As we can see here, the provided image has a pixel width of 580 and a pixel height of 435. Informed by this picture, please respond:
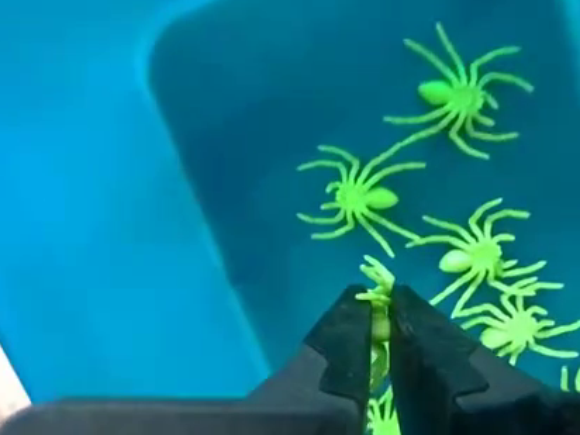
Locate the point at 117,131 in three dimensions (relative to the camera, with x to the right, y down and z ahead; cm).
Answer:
(-4.6, -2.3, 12.8)

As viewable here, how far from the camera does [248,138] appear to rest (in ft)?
0.41

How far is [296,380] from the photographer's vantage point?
0.203 feet

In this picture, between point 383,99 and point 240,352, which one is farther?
point 240,352

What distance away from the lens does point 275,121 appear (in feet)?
0.40

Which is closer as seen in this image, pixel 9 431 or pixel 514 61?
pixel 9 431

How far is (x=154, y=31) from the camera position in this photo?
12.4 cm

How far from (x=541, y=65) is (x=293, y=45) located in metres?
0.06

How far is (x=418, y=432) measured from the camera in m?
0.07

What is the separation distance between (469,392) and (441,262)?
0.213 feet

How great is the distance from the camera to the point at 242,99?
123mm

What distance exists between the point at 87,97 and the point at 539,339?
13.8 cm

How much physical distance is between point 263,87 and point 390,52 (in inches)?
1.33

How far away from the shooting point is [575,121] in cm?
10.6

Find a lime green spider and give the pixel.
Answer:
(377, 320)

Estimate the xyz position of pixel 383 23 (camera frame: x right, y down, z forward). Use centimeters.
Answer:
(2.3, -4.8, 11.1)

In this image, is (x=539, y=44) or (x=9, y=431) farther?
(x=539, y=44)

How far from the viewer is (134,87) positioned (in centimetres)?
12.7
